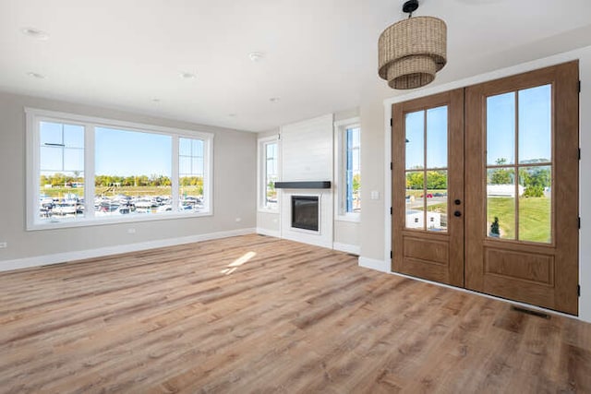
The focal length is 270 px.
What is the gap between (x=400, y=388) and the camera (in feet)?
5.65

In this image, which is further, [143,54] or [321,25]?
[143,54]

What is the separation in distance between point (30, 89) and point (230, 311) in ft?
14.7

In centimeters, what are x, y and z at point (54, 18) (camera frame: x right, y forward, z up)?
(-209, 238, 155)

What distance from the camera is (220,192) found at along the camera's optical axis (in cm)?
673

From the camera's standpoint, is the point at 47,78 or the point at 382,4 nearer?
the point at 382,4

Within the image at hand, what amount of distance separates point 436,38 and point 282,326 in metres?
2.54

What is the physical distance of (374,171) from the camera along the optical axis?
164 inches

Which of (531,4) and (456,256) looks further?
(456,256)

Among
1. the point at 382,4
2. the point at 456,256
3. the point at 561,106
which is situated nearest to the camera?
the point at 382,4

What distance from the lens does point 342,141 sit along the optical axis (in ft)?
18.1

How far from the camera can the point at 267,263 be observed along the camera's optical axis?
14.8ft

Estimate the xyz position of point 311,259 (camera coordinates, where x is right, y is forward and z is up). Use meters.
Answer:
(0.28, 4.75, -1.09)

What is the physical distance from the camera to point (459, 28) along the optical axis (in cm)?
255

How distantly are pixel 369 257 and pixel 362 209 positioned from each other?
75 cm

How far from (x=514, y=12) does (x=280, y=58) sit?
2.19 m

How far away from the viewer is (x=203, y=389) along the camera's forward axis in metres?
1.71

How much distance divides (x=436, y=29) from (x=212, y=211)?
18.9 feet

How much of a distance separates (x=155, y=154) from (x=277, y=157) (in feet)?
9.06

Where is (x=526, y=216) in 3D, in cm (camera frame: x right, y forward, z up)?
(246, 292, -21)

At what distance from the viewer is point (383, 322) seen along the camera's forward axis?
101 inches

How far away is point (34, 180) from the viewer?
4441mm

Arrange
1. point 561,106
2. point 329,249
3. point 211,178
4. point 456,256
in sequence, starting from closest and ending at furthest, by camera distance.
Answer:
point 561,106
point 456,256
point 329,249
point 211,178
